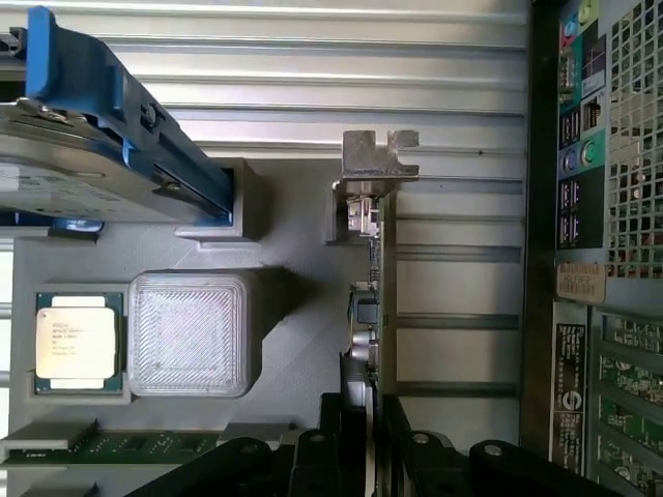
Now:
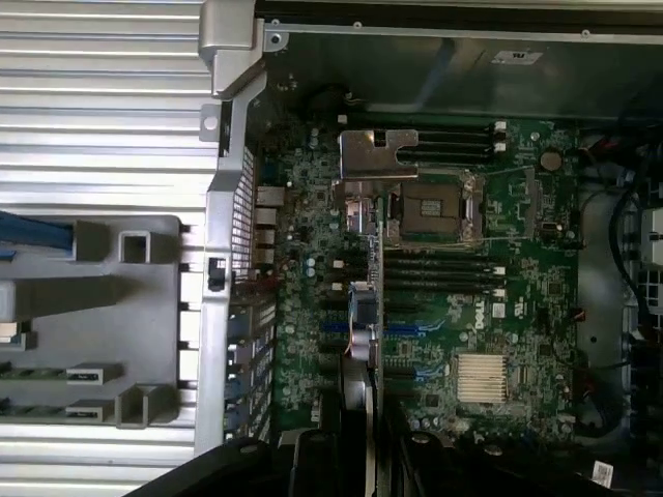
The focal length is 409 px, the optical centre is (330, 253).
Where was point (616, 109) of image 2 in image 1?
out of view
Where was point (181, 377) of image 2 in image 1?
hidden
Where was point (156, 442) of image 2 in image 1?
out of view
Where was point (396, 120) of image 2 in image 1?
out of view
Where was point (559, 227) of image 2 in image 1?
out of view
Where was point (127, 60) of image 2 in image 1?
out of view
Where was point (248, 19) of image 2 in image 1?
out of view
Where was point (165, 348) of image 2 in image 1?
hidden
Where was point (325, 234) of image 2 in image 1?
out of view
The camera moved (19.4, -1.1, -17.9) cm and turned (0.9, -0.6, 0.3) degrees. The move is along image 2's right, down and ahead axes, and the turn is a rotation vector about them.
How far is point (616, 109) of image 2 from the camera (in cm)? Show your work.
Match in image 1: out of view, so can't triangulate
Depth by eye: about 35.7 cm
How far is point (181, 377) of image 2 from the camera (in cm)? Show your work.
Match in image 1: hidden, so can't triangulate
Depth by eye: about 40.5 cm
